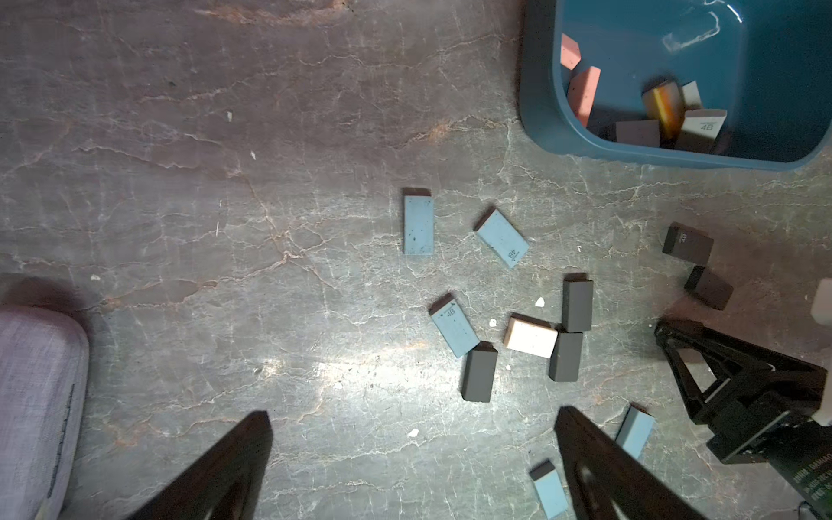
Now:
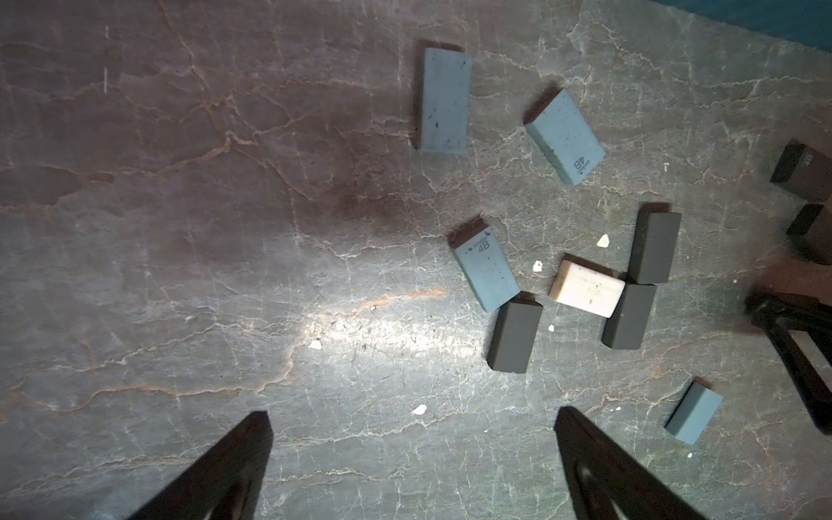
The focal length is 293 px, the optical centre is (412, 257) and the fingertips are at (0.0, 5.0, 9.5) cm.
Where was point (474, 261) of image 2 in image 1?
[444, 323]
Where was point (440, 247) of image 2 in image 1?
[421, 313]
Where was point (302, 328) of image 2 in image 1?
[329, 374]
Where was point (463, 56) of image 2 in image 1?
[429, 197]
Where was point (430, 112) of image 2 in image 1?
[409, 232]
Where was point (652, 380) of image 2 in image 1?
[595, 406]
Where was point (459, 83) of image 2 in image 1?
[427, 213]
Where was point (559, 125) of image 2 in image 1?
[495, 231]
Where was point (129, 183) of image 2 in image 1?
[225, 286]
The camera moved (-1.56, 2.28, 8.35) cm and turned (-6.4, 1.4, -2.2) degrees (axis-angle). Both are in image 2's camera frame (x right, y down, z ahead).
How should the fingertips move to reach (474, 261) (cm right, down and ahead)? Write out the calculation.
In image 1: (444, 323)
Lens distortion: small
Corrected for the turn = (444, 323) rotated by (6.4, -1.4, 2.2) degrees = (434, 290)
Shift in x = 434 - 474 = -40 px
Pixels from centre = 434 - 412 = 22 px
Depth = (focal length · move right - pixels from centre · move ahead) / shift = (293 · (-1.56) - 22 · 8.35) / (-40) = (-457.08 - 183.7) / (-40) = -640.78 / (-40) = 16.0 cm
Right of the camera = (x - centre x) · depth / focal length = (474 - 412) · 16.0 / 293 = 3.4 cm
Down from the camera = (y - centre y) · depth / focal length = (261 - 257) · 16.0 / 293 = 0.2 cm
Offset = (right, down, depth) - fingertips = (3.4, 0.2, 16.0) - (0.0, 5.0, 9.5) = (3.4, -4.8, 6.5) cm
Between the fingers? no
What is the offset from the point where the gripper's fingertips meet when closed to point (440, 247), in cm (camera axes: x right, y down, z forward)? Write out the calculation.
In image 1: (421, 313)
Lens distortion: small, but non-square pixels can throw off triangulation
Depth ≈ 17.2 cm
Right of the camera = (x - centre x) · depth / focal length = (440 - 412) · 17.2 / 293 = 1.6 cm
Down from the camera = (y - centre y) · depth / focal length = (247 - 257) · 17.2 / 293 = -0.6 cm
Offset = (right, down, depth) - fingertips = (1.6, -0.6, 17.2) - (0.0, 5.0, 9.5) = (1.6, -5.6, 7.7) cm
Between the fingers? no
